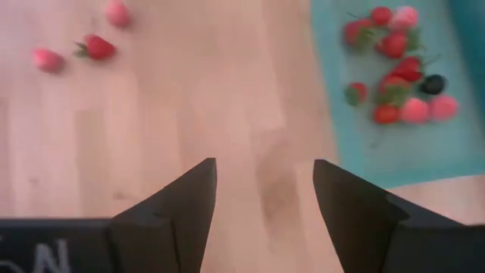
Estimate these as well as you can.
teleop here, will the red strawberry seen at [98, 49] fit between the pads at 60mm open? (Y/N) Y
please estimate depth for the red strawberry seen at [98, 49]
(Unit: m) about 0.323m
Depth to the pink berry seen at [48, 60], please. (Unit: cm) about 32.5cm
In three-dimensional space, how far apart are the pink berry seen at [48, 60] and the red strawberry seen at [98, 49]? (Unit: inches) about 2.8in
